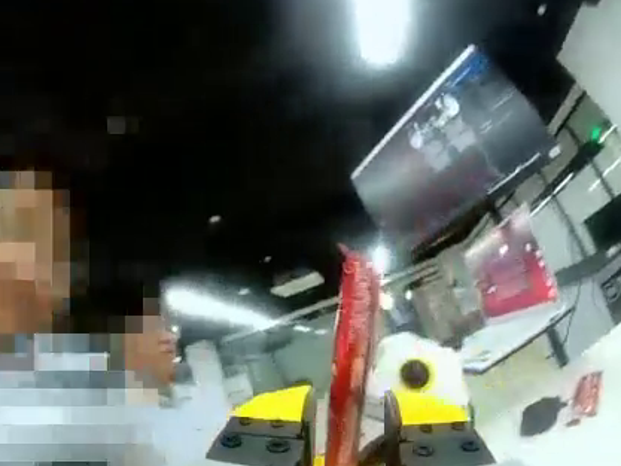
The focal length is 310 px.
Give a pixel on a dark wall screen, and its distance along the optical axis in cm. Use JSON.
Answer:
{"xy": [456, 146], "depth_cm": 70.1}

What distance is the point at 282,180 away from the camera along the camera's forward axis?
2.925 meters

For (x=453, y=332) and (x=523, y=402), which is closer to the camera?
(x=523, y=402)

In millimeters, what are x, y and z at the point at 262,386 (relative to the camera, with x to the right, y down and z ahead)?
(-830, 2465, 4658)

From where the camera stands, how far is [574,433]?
0.231m

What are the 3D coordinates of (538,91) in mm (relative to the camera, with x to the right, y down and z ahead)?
(2373, -1569, 2473)

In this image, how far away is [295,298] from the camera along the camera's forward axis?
512.1cm

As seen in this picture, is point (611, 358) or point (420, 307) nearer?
point (611, 358)

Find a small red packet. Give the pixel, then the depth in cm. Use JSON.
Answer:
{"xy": [587, 390], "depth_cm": 29.6}

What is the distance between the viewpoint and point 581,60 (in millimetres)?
1680

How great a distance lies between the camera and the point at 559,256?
3.685 meters

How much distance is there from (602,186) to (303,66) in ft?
11.644

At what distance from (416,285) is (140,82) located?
512.2 centimetres

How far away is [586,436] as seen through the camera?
0.676 ft

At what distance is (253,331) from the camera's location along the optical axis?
5.031 metres

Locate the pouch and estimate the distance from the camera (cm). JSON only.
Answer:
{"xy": [355, 364], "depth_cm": 10.1}

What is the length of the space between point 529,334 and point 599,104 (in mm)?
2736

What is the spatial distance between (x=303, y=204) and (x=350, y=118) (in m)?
1.197

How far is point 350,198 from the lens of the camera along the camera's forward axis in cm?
353.0

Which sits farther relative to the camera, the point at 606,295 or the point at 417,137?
the point at 606,295
